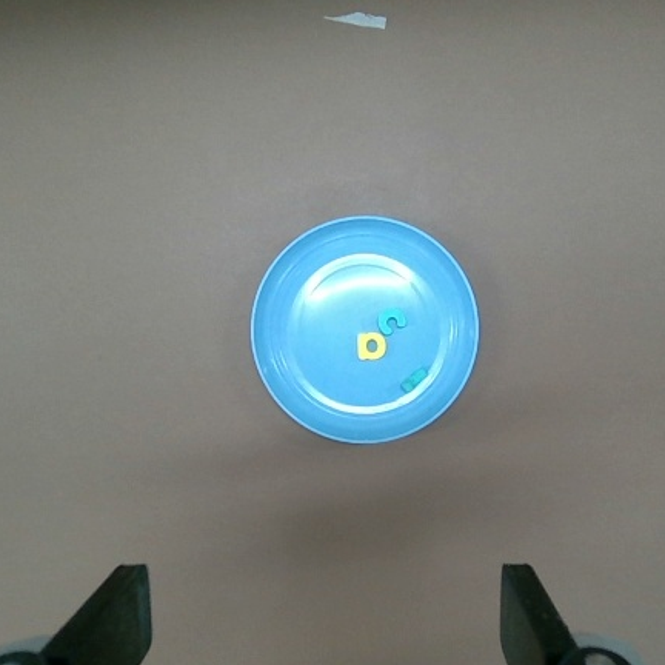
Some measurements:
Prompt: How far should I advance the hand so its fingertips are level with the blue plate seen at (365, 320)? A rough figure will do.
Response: 38 centimeters

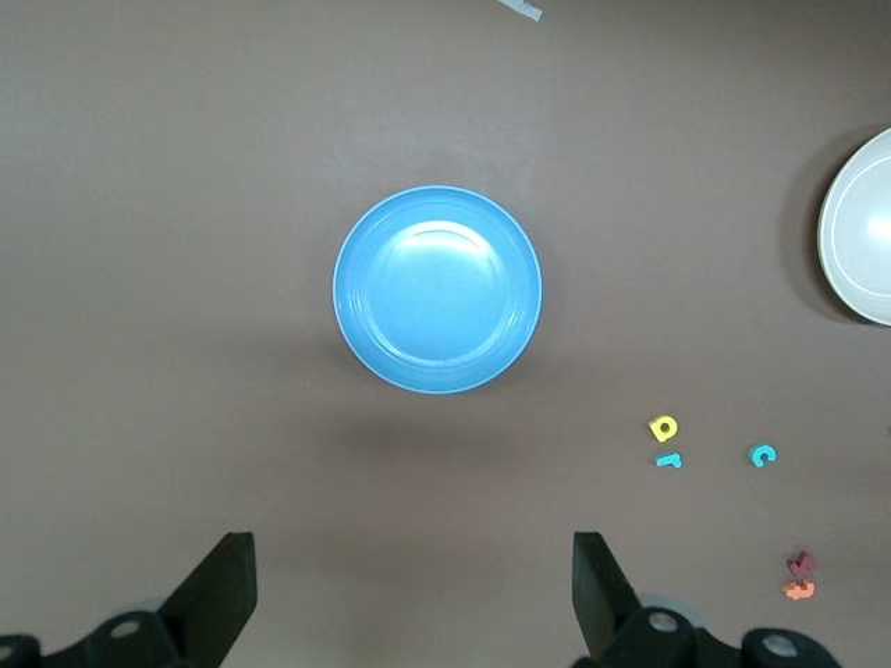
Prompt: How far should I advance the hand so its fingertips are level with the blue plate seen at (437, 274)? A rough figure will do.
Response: 37 centimeters

